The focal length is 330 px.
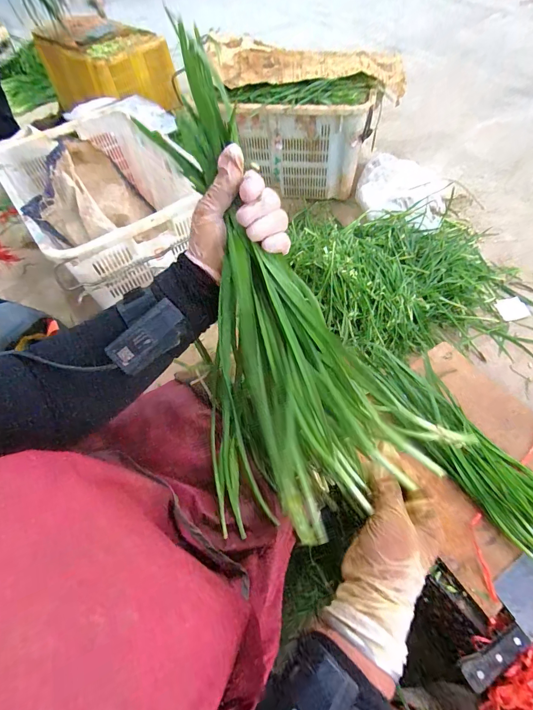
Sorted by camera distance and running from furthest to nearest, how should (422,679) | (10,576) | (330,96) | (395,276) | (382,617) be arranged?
(330,96) → (395,276) → (422,679) → (382,617) → (10,576)

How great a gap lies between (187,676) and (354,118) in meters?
1.317

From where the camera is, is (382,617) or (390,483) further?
(390,483)

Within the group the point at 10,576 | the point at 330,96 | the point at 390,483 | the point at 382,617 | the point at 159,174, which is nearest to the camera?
the point at 10,576

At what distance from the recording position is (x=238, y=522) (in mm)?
350

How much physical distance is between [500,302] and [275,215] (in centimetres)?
103.9

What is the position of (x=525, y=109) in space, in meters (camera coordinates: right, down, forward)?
(1.332, -1.262, 1.669)

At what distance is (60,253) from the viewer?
737 mm

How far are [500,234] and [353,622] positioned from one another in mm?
1406

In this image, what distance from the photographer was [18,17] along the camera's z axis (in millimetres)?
1539

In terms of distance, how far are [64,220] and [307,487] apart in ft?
2.621

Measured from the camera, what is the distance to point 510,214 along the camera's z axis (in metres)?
1.250

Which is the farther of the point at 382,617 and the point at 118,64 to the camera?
the point at 118,64

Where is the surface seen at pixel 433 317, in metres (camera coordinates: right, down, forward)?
(0.509, -0.113, 0.995)

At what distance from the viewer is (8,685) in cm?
14.6

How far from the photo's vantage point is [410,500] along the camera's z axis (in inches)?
11.62

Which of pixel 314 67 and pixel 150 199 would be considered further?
pixel 150 199

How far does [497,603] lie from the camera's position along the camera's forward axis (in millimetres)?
438

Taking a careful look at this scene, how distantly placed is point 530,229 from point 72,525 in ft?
5.191

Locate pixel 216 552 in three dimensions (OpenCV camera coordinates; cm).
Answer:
(-5.1, 19.9, 33.3)

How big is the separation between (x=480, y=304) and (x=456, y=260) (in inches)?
6.19

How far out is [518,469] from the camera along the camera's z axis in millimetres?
490

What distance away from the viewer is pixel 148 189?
1.312 m
